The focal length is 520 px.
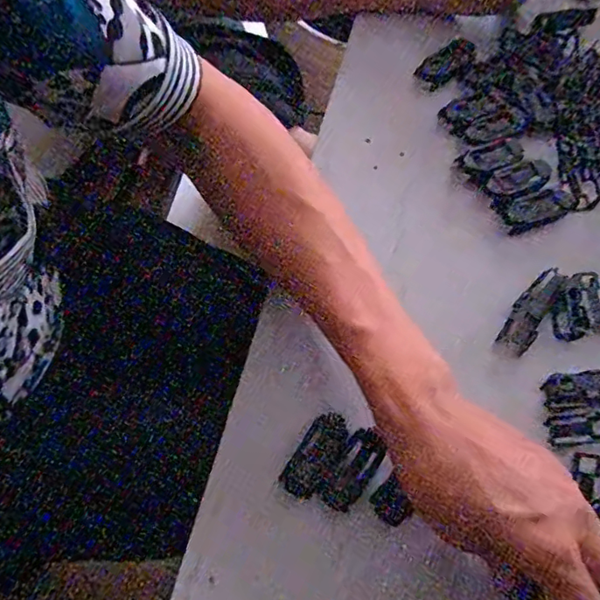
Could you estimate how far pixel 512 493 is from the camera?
0.762ft

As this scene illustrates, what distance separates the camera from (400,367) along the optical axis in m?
0.259

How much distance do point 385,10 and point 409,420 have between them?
0.351m

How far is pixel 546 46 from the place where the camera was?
41.9 cm

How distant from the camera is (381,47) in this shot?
45.0cm

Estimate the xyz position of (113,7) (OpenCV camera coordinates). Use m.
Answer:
(-0.085, -0.133, 0.234)

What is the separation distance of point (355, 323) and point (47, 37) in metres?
0.190

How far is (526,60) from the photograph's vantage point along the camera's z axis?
1.367 feet

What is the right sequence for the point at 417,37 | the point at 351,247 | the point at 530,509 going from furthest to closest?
the point at 417,37 > the point at 351,247 > the point at 530,509

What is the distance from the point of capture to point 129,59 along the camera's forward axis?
24.2cm

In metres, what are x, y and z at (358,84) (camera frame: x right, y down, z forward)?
(0.053, -0.197, 0.472)

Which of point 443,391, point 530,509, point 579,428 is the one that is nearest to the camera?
point 530,509

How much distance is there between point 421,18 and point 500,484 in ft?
1.223

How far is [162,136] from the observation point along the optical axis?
0.866 ft

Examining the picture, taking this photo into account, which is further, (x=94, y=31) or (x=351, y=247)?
(x=351, y=247)

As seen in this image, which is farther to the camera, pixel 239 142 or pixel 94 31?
pixel 239 142

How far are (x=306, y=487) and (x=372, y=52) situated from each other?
0.366 meters

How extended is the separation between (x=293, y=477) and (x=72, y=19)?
10.13 inches

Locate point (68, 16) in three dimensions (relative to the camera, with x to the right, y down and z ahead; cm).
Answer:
(-9.8, -12.1, 22.0)

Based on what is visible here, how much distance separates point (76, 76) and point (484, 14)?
33.5cm

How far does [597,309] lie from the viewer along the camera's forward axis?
1.115 ft

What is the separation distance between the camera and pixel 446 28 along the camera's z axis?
1.410 ft

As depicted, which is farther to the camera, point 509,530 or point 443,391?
point 443,391
